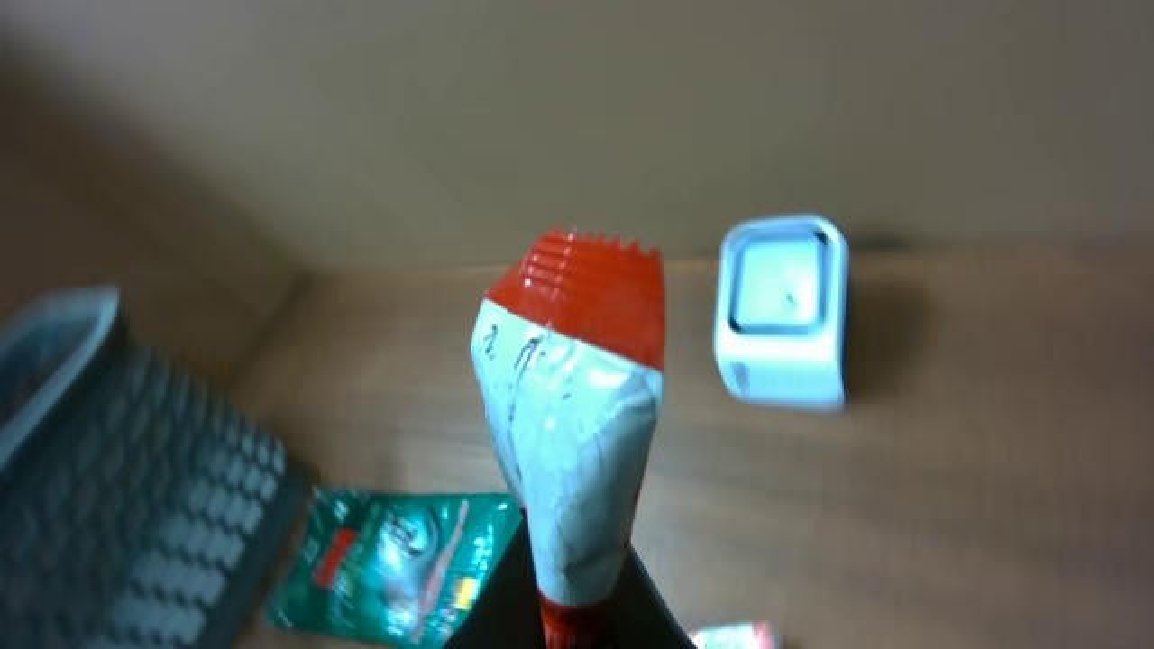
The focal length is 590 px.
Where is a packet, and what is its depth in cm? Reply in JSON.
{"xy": [399, 556], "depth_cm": 52.2}
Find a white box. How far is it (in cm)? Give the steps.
Pixel: (783, 278)
Opposite edges: (778, 403), (783, 216)
Size in the image = sqrt((783 - 778)^2 + (403 - 216)^2) = 187 px
Actual size ≈ 14.5 cm
Distance from the camera = focal length * actual size / size in the image = 590 * 14.5 / 187 = 45.7 cm
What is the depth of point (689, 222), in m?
0.559
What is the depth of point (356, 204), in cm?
75.6
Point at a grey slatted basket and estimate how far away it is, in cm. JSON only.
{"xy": [154, 487], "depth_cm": 52.9}
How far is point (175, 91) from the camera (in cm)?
68.4
